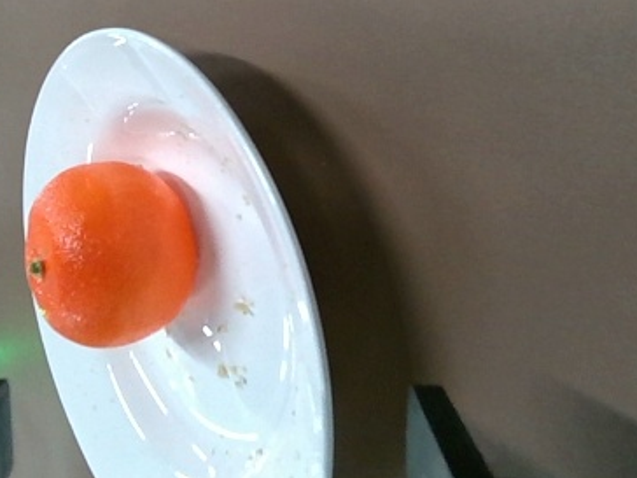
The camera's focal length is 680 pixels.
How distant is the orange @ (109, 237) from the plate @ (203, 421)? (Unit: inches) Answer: 4.0
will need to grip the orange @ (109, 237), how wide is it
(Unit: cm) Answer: 6.5
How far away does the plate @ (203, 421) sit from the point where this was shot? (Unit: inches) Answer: 11.2
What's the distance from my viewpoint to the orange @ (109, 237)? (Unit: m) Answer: 0.238
